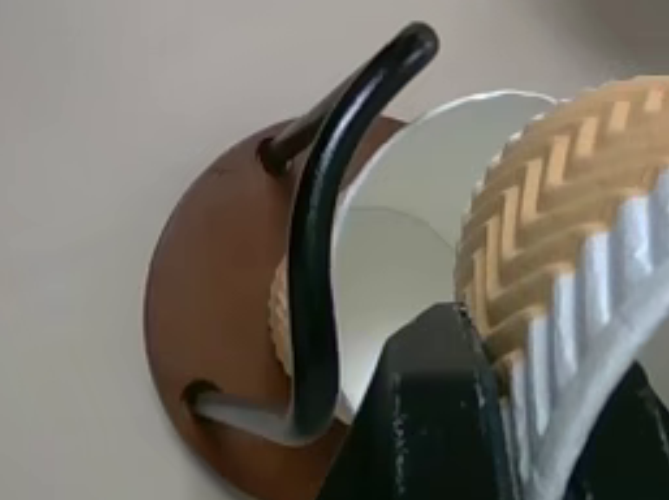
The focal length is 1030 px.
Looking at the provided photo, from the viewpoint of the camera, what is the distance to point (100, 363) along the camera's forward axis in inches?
10.56

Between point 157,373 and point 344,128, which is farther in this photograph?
point 157,373

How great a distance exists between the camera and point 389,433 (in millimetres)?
68

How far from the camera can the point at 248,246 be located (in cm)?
27.6

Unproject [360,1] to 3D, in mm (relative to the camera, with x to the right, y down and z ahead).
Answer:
(8, -74, 302)

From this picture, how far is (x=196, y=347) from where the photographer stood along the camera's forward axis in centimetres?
27.0

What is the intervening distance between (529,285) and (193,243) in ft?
0.657

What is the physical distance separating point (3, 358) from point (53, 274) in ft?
0.079

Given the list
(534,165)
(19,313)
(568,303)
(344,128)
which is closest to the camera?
(568,303)

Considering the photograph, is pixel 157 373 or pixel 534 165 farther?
pixel 157 373

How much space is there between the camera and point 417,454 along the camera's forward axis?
65 mm

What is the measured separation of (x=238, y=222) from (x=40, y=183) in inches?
2.05

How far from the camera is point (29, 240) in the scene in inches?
10.47

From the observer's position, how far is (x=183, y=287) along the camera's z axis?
0.270 m

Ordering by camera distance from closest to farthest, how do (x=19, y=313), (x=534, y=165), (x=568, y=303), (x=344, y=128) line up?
(x=568, y=303)
(x=534, y=165)
(x=344, y=128)
(x=19, y=313)

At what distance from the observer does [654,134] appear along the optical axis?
84mm

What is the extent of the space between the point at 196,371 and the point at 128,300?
0.085ft

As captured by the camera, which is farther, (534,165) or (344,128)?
(344,128)

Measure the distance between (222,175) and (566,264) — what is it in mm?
207

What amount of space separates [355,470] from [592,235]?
24mm

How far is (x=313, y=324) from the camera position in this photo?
15.2 cm

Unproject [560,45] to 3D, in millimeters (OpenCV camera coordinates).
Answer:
(72, -65, 323)

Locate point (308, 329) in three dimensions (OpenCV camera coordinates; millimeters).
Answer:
(-4, 12, 152)
